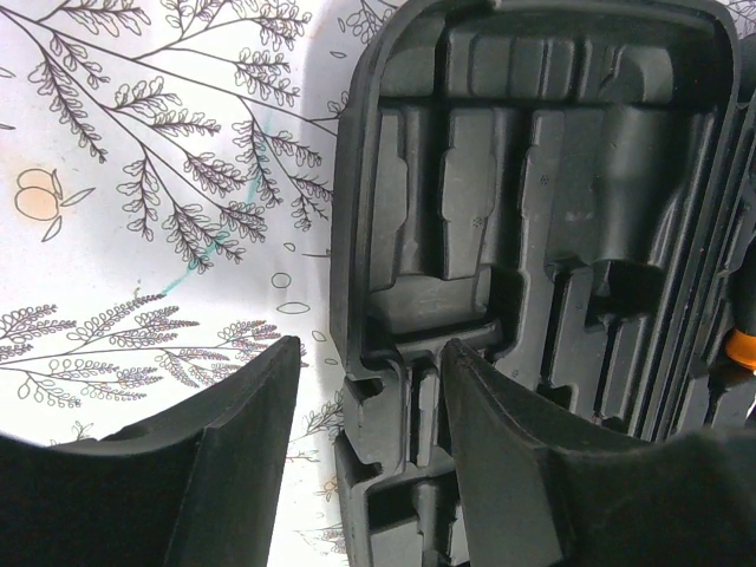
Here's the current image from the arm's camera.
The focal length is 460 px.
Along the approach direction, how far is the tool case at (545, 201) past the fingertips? 0.038 m or so.
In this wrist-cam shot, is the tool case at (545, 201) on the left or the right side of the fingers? Pretty sure it's right.
